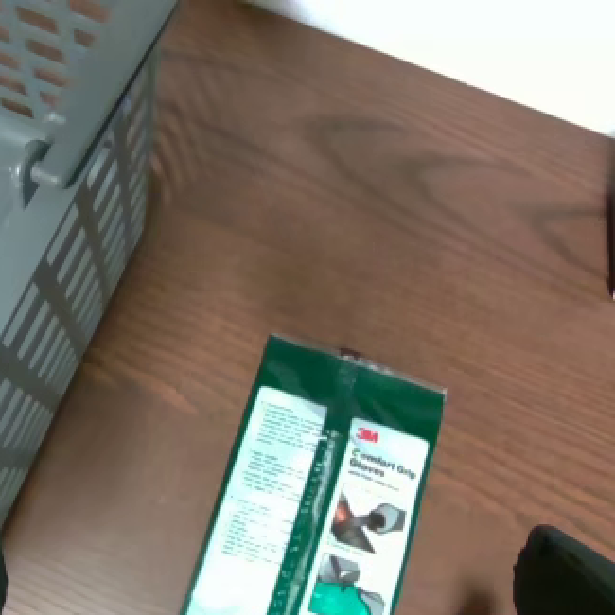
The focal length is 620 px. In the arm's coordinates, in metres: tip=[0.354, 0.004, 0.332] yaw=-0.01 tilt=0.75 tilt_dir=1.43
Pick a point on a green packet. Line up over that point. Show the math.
Green packet: pixel (292, 602)
Going straight down, the gripper lands at: (195, 527)
Error right in the image ≈ 0.065 m
Error up in the image ≈ -0.047 m
Image right, in the arm's axes = (cos(yaw), sin(yaw)) = (cos(-0.01), sin(-0.01)) = (1.000, -0.010)
Image up, in the arm's axes = (-sin(yaw), cos(yaw)) = (0.010, 1.000)
Move = error right * image right + error up * image up = 0.065 * (1.000, -0.010) + (-0.047) * (0.010, 1.000) = (0.065, -0.048) m
New position = tip + move = (0.354, 0.004) + (0.065, -0.048) = (0.419, -0.044) m
Length of the move = sqrt(0.065^2 + (-0.048)^2) = 0.081 m
Already lined up (within 0.02 m)? 0.081 >= 0.02, so no
